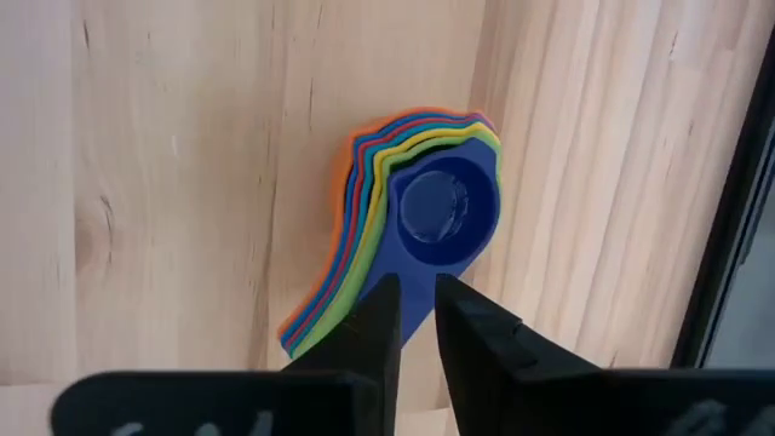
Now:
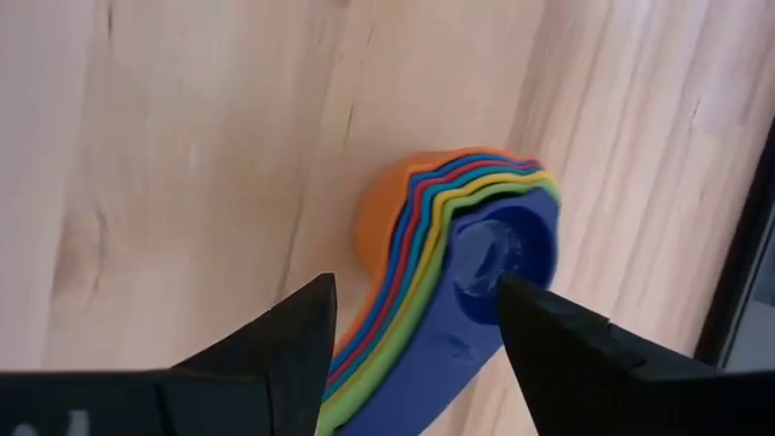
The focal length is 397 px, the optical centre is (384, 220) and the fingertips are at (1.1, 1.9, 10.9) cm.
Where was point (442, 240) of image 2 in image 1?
[384, 195]
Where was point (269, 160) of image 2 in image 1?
[241, 140]
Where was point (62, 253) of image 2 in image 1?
[78, 235]
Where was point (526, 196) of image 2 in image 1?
[461, 147]
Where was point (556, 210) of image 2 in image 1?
[494, 157]
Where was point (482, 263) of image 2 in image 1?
[431, 211]
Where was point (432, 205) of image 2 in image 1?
[373, 163]
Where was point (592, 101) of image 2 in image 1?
[556, 44]
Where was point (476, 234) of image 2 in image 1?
[418, 186]
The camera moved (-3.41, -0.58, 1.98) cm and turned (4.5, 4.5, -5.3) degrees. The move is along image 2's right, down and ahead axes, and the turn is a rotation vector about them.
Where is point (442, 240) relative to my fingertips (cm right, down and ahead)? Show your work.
Match in image 1: (384, 195)
Lens distortion: small
Without the rotation = (384, 195) rotated by (-4.5, -4.5, 5.3) degrees = (354, 225)
Disparity in x = 354 − 442 = -88 px
Pixels from centre = 354 − 384 = -30 px
Depth = (focal length × move right − pixels from centre × move ahead) / disparity = (397 × (-3.41) − (-30) × 1.98) / (-88) = (-1353.77 − (-59.4)) / (-88) = -1294.37 / (-88) = 14.7 cm
Right of the camera = (x − centre x) × depth / focal length = (442 − 384) × 14.7 / 397 = 2.1 cm
Down from the camera = (y − centre y) × depth / focal length = (240 − 220) × 14.7 / 397 = 0.7 cm
Offset = (right, down, depth) − fingertips = (2.1, 0.7, 14.7) − (1.1, 1.9, 10.9) = (1.0, -1.2, 3.8) cm
Between the fingers? no
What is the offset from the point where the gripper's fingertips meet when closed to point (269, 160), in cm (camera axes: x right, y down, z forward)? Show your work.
Match in image 1: (241, 140)
Lens distortion: small
Without the rotation = (241, 140) rotated by (-4.5, -4.5, 5.3) degrees = (214, 156)
Disparity in x = 214 − 269 = -55 px
Pixels from centre = 214 − 384 = -170 px
Depth = (focal length × move right − pixels from centre × move ahead) / disparity = (397 × (-3.41) − (-170) × 1.98) / (-55) = (-1353.77 − (-336.6)) / (-55) = -1017.17 / (-55) = 18.5 cm
Right of the camera = (x − centre x) × depth / focal length = (269 − 384) × 18.5 / 397 = -5.4 cm
Down from the camera = (y − centre y) × depth / focal length = (160 − 220) × 18.5 / 397 = -2.8 cm
Offset = (right, down, depth) − fingertips = (-5.4, -2.8, 18.5) − (1.1, 1.9, 10.9) = (-6.5, -4.7, 7.6) cm
Between the fingers? no
